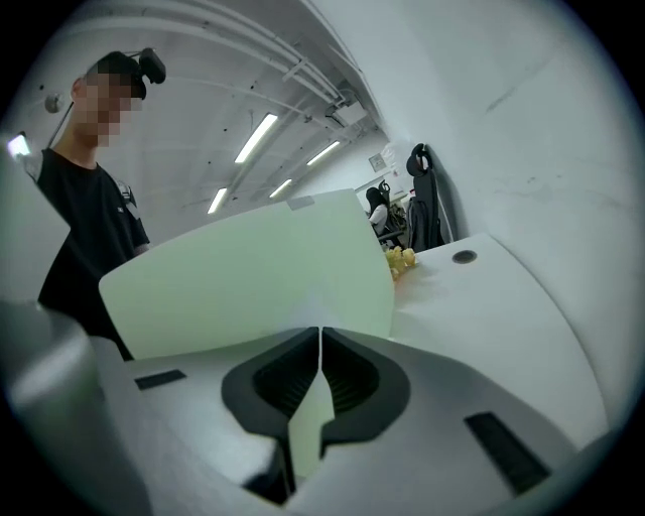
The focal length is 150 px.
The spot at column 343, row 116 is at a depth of 2.58 m.
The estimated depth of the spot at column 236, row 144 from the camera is 2.70 m.
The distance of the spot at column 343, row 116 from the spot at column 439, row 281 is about 3.80 m.
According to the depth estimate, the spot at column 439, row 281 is 0.31 m from the camera.
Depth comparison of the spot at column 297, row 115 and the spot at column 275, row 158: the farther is the spot at column 275, row 158.
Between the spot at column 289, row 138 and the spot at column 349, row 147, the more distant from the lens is the spot at column 349, row 147.
